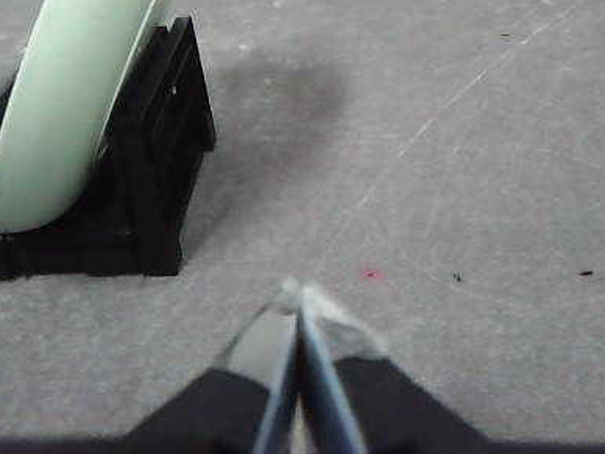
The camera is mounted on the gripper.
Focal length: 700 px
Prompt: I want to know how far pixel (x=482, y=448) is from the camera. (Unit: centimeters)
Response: Around 6.0 centimeters.

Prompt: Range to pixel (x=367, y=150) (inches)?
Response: Pixel (x=367, y=150) sits about 15.4 inches away.

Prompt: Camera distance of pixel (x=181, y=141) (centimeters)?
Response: Estimated at 35.3 centimeters.

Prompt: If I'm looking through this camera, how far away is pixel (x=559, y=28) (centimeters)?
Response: Its depth is about 48.5 centimeters.

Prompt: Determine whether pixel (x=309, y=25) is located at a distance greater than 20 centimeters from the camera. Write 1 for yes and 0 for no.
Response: 1

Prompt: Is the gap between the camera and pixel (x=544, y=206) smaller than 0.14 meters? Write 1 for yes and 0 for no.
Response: 0

